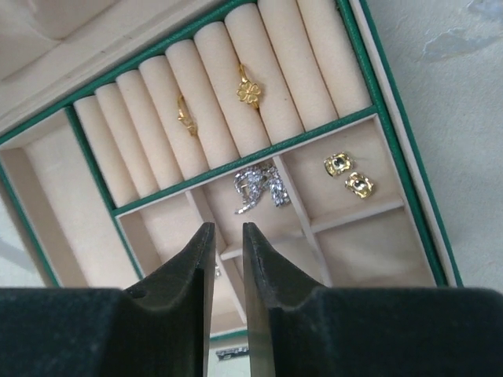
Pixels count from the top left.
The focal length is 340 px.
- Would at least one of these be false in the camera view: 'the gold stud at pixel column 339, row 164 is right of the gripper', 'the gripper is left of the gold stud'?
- no
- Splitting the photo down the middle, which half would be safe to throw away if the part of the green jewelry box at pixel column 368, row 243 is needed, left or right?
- left
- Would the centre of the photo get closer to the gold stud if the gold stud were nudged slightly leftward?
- yes
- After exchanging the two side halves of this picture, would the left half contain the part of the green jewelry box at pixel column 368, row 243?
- yes
